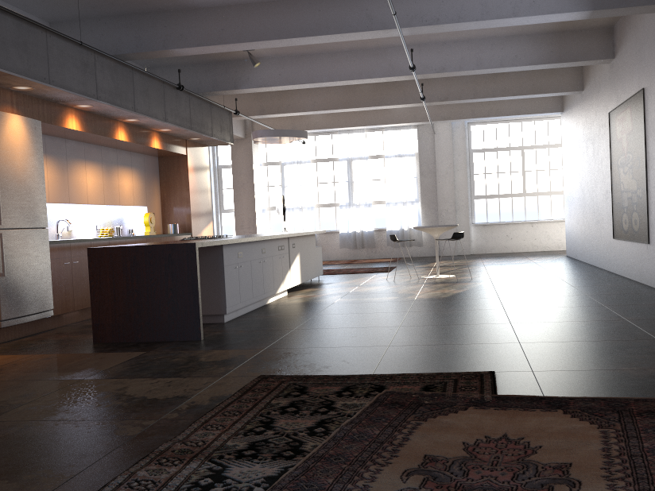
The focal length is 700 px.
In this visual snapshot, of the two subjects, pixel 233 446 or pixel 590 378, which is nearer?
pixel 233 446

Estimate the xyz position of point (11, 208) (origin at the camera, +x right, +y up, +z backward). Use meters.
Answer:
(-3.37, 0.39, -7.66)

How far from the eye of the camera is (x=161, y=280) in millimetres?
7007

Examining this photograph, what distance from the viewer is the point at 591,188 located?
13439 millimetres

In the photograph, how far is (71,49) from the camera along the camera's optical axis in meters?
8.18

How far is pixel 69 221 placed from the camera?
10307mm

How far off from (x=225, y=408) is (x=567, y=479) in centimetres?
212

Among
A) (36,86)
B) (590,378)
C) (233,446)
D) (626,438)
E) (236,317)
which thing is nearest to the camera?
(626,438)

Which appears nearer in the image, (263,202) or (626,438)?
(626,438)

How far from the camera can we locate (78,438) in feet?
12.5

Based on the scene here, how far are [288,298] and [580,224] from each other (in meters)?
7.52

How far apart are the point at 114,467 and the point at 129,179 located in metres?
8.93

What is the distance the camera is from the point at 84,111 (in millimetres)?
9346

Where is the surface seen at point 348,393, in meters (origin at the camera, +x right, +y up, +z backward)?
(0.13, -0.92, -4.36)

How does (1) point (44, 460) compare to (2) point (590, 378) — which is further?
(2) point (590, 378)

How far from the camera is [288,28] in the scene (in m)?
9.03

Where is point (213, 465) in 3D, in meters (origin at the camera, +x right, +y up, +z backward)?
(-0.51, -0.98, -3.16)

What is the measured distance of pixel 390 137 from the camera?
795 inches

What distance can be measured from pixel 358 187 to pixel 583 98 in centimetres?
779

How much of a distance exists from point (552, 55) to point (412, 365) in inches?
308

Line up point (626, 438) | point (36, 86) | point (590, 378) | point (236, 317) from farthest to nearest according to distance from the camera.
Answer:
point (236, 317) → point (36, 86) → point (590, 378) → point (626, 438)

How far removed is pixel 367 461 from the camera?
3.09m

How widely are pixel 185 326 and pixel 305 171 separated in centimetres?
1402
